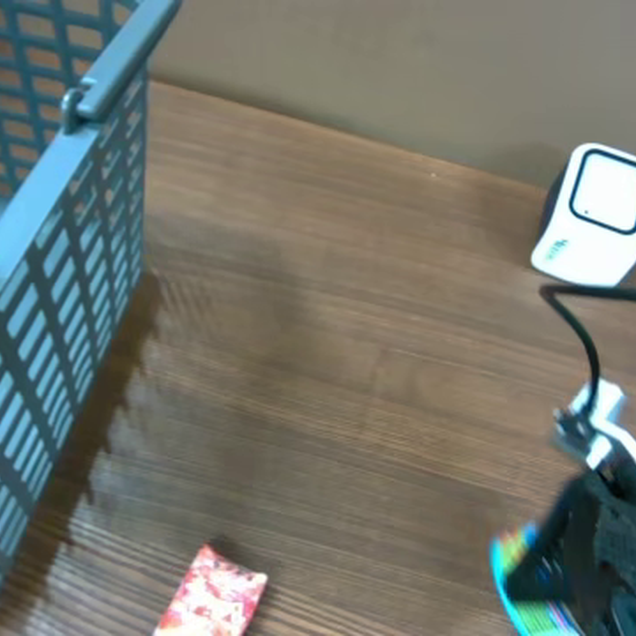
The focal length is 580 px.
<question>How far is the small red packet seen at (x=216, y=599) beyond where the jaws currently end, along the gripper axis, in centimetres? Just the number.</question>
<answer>18.1</answer>
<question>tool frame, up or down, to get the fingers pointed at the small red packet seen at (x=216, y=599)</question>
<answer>down</answer>
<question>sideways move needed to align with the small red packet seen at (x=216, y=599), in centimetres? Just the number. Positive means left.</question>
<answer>4.2</answer>
